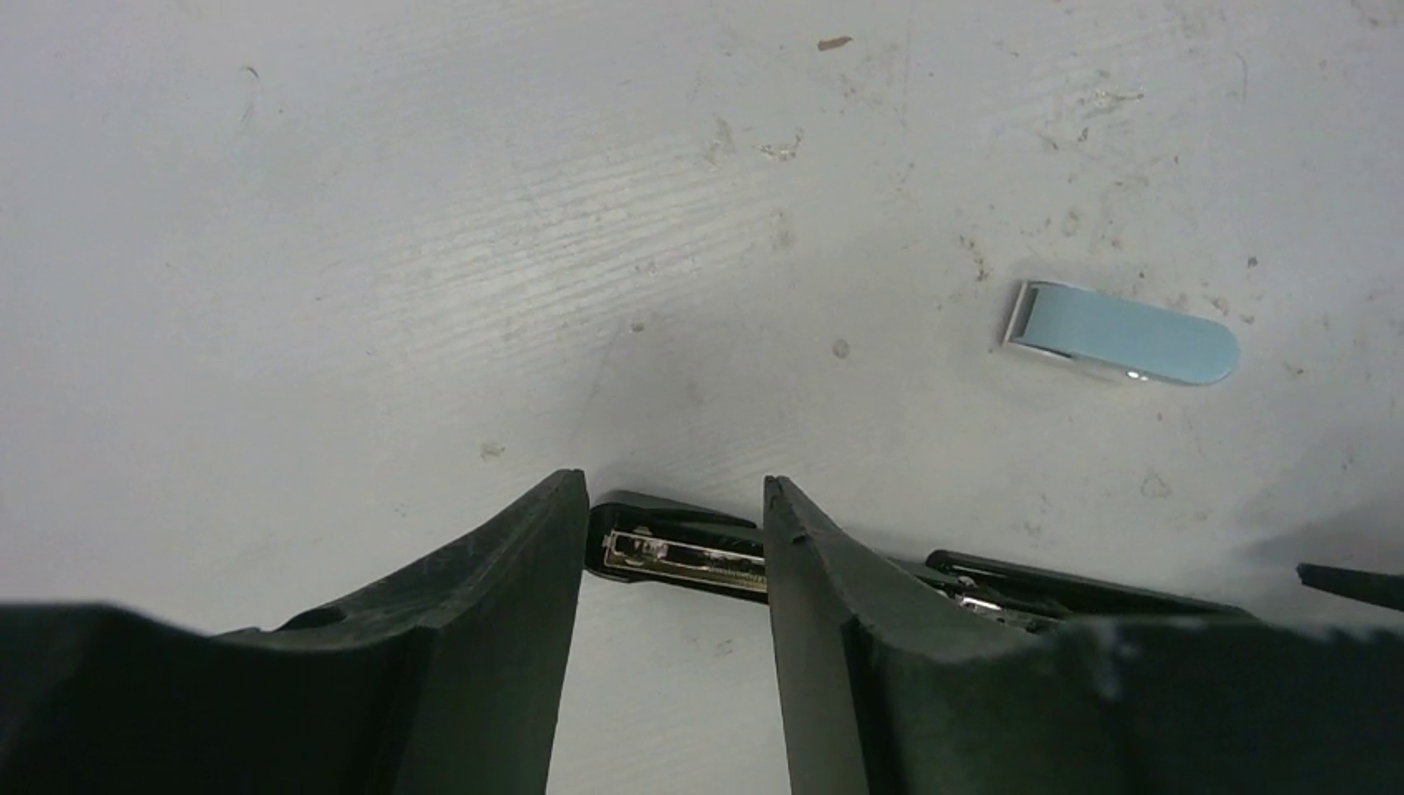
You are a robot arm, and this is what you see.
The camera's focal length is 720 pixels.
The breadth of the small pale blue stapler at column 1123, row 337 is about 2.3 cm.
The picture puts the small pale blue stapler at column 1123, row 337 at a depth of 23.8 cm.
